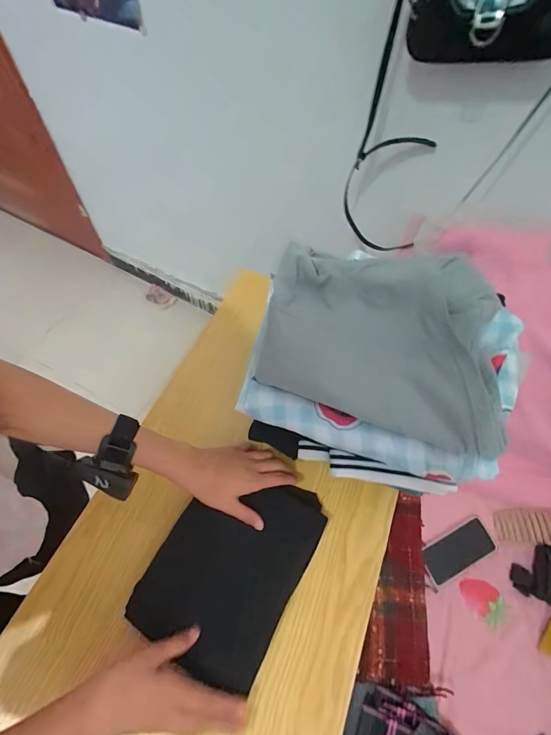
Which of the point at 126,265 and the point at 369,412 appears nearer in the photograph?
the point at 369,412

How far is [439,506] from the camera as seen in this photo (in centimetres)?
76.0

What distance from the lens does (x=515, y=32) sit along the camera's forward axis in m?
0.470

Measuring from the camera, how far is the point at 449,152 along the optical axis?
669 millimetres

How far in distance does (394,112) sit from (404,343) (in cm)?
50.5

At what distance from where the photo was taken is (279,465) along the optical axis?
0.472 m

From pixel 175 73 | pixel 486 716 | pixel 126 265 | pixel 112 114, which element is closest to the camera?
pixel 486 716

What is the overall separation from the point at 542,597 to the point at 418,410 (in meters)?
0.695

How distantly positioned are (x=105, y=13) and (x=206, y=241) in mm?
587

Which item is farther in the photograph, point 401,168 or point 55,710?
point 401,168

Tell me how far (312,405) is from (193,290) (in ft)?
4.496

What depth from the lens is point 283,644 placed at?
414mm

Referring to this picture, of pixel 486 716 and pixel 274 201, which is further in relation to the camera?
pixel 274 201

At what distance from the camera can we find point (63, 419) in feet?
1.180

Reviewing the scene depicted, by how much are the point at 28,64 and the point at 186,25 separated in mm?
747

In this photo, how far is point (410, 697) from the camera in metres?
0.600

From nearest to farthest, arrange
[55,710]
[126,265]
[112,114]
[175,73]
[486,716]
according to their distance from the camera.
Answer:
[55,710]
[486,716]
[175,73]
[112,114]
[126,265]

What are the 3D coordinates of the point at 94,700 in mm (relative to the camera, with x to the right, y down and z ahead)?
(-163, 299, 309)

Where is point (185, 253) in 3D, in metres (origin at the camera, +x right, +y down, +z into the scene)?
(-0.350, -0.443, 1.341)

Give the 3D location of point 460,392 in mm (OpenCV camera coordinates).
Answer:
(172, 24, 320)

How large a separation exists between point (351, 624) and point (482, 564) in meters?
0.478

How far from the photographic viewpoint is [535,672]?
64.1 centimetres

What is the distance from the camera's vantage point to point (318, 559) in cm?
45.9
